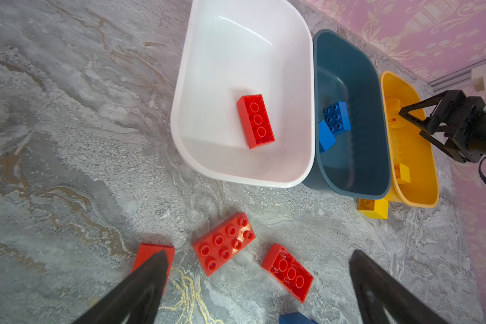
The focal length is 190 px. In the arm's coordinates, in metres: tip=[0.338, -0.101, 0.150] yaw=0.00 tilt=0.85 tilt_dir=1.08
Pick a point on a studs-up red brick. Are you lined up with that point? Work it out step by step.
Studs-up red brick: at (224, 242)
Spot straight below the gripper: (196, 231)
Offset right in the image ≈ 0.026 m
Offset up in the image ≈ -0.010 m
Image right, in the arm's axes = (cos(yaw), sin(yaw)) = (cos(0.00), sin(0.00)) = (1.000, 0.000)
Image up, in the arm's axes = (-sin(yaw), cos(yaw)) = (0.000, 1.000)
Move = offset right × image right + offset up × image up = 0.026 × (1.000, 0.000) + (-0.010) × (0.000, 1.000) = (0.026, -0.010) m
Target = tip + move = (0.338, -0.101) + (0.026, -0.010) = (0.364, -0.111) m
Distance to move = √(0.026² + (-0.010)²) = 0.028 m
Lined up (within 0.02 m)? 0.028 ≥ 0.02, so no
